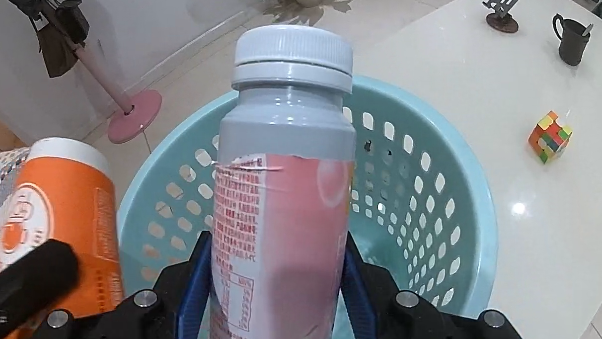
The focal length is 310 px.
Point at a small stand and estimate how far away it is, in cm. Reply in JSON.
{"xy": [502, 11], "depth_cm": 52.2}
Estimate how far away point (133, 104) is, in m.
1.56
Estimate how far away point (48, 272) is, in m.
0.08
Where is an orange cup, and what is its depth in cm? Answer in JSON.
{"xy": [65, 202], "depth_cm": 10.5}
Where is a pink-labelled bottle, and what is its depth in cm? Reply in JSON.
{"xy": [279, 232], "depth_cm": 8.5}
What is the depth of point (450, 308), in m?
0.14
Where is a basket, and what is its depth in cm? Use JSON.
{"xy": [428, 202], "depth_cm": 22.1}
